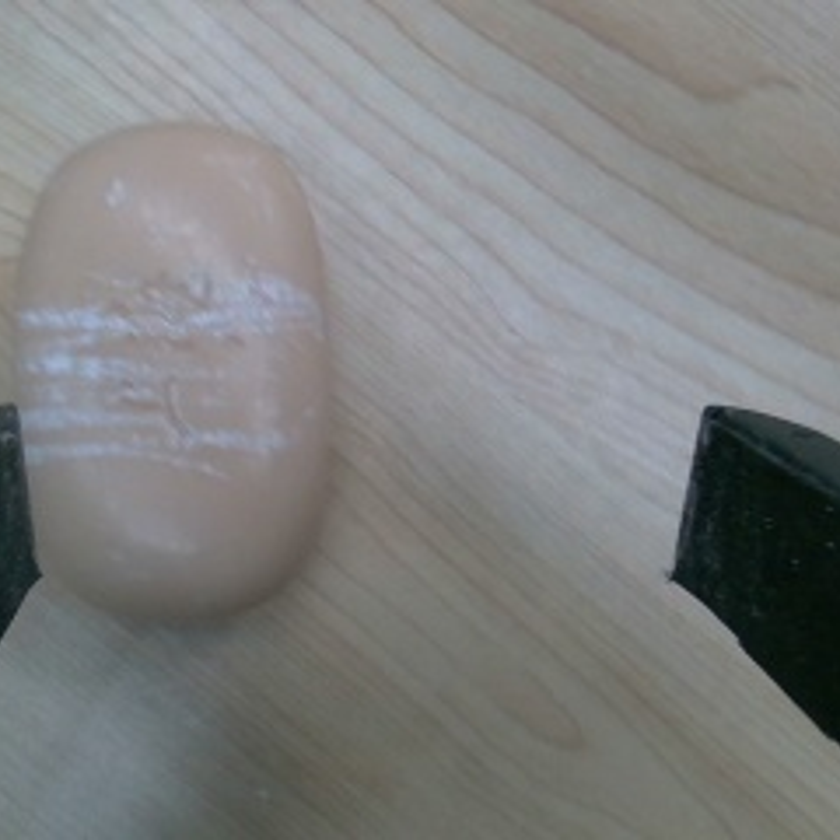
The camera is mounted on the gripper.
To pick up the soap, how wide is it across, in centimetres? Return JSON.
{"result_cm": 5.4}

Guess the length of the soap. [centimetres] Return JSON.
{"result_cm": 8.8}

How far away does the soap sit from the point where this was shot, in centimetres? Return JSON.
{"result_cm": 12.9}

